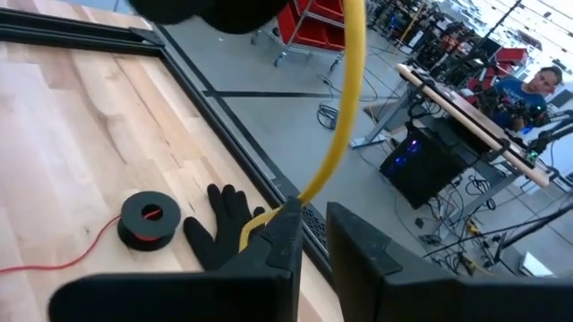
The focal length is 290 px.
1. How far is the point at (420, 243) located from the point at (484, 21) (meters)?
3.56 m.
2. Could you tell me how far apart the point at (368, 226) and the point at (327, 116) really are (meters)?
2.73 m.
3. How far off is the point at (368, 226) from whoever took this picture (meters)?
0.08 m.
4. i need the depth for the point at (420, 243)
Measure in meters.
2.02 m.
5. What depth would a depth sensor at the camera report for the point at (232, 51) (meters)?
2.78 m.
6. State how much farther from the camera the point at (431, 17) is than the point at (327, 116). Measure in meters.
1.66 m.
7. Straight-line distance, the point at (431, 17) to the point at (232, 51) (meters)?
3.38 m.
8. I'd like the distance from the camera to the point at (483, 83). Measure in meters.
2.59 m.
